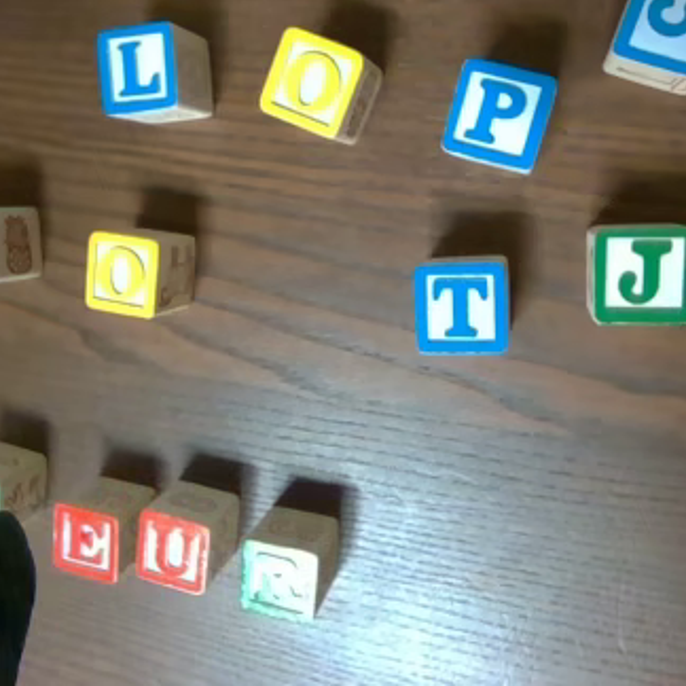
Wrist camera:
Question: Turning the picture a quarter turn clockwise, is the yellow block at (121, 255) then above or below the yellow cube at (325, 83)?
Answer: above

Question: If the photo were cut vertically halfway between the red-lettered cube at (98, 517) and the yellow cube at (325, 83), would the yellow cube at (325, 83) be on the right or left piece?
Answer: right

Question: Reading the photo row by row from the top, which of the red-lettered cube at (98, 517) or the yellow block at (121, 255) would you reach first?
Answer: the yellow block

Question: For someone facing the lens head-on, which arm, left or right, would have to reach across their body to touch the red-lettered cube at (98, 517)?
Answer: left

